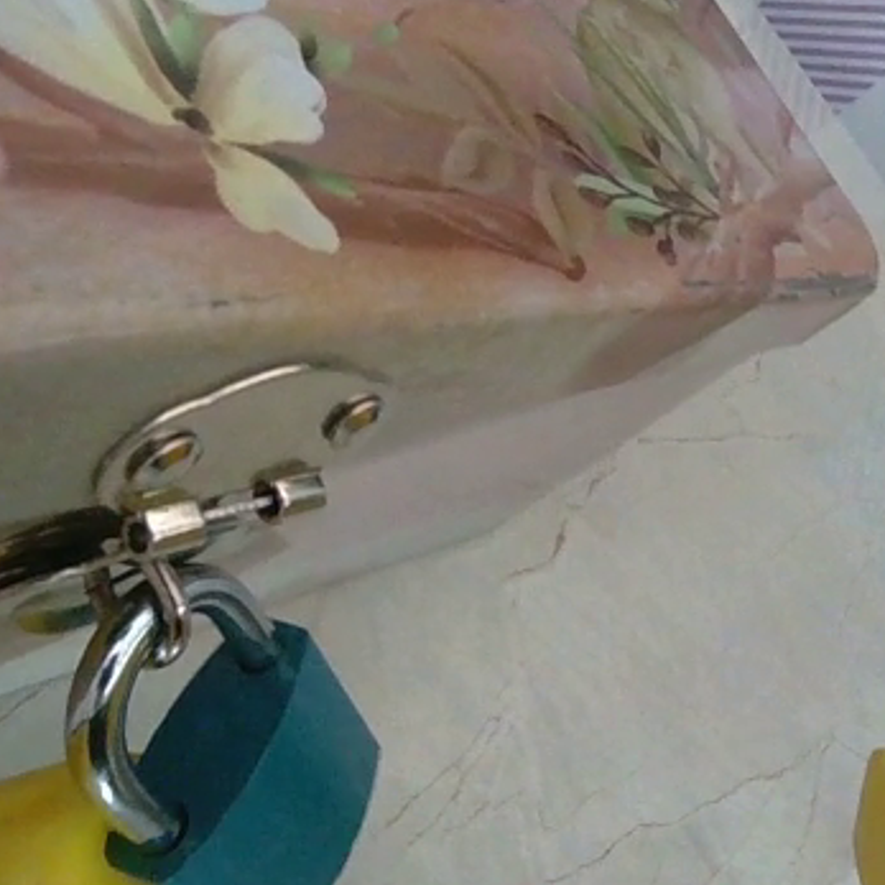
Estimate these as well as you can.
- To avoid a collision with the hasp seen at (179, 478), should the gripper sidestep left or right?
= right
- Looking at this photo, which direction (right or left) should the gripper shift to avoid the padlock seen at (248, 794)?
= right
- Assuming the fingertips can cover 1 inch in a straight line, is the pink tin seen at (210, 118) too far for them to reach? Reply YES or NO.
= YES.
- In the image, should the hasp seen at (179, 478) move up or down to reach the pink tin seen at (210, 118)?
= up
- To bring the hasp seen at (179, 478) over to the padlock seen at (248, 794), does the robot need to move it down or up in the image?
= down
